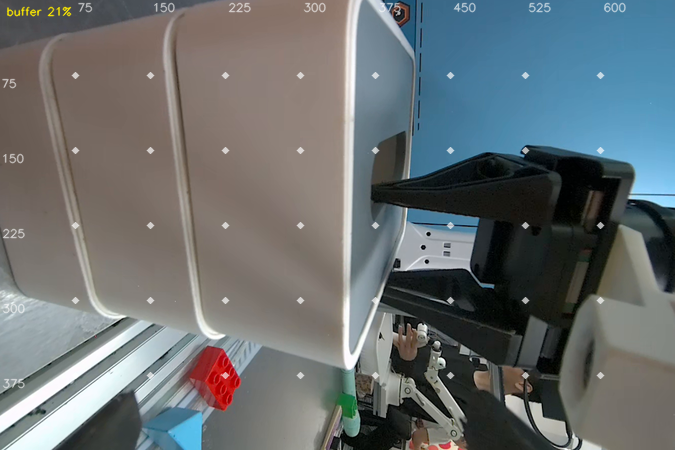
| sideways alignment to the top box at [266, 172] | 1.3 cm left |
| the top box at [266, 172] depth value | 11.0 cm |
